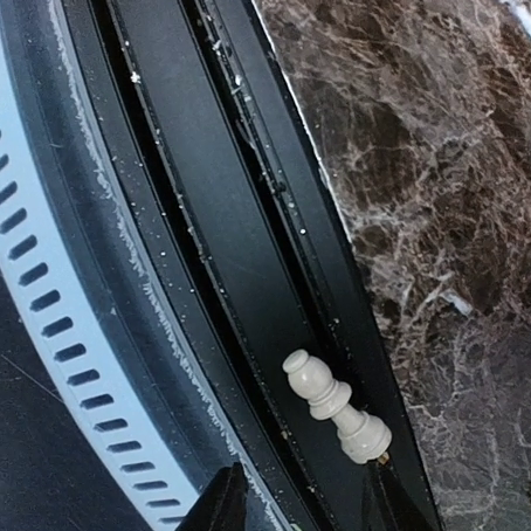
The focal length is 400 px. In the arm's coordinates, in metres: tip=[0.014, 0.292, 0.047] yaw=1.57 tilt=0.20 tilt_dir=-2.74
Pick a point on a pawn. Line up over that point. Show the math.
Pawn: pixel (364, 435)
Where the gripper would land: (313, 408)
Error right in the picture ≈ 0.017 m
Error up in the picture ≈ -0.001 m
Picture right, in the arm's axes = (cos(yaw), sin(yaw)) = (cos(1.57), sin(1.57)) = (0.001, 1.000)
Picture up, in the arm's axes = (-sin(yaw), cos(yaw)) = (-1.000, 0.001)
Move = error right * picture right + error up * picture up = 0.017 * (0.001, 1.000) + (-0.001) * (-1.000, 0.001) = (0.001, 0.017) m
Goal = tip + move = (0.014, 0.292) + (0.001, 0.017) = (0.015, 0.309) m
Distance to move = sqrt(0.001^2 + 0.017^2) = 0.017 m
Lined up to begin with (within 0.02 m)? 0.017 < 0.02, so yes
